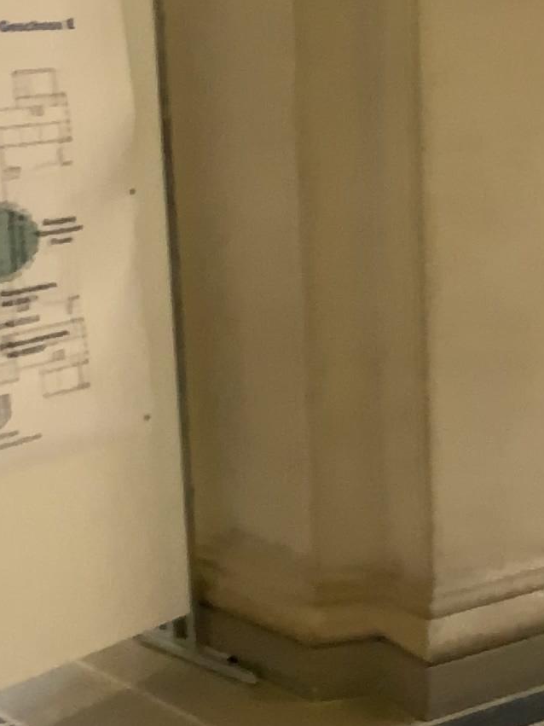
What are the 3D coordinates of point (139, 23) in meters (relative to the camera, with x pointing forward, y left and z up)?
(3.27, 0.32, 0.82)

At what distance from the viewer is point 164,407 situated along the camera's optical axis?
3524mm

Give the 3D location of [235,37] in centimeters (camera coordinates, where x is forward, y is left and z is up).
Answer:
(328, 9, 79)

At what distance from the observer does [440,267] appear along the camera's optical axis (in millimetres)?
3190

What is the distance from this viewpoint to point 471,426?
330 centimetres

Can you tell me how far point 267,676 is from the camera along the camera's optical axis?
11.3 feet

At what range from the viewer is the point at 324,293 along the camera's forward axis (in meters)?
3.31

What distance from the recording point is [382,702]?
330 cm

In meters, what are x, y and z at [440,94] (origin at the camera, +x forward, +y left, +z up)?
(3.12, -0.39, 0.62)

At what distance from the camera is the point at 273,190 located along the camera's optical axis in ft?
10.7

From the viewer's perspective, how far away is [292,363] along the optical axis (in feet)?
11.0

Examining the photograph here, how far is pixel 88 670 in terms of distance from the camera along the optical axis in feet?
11.4
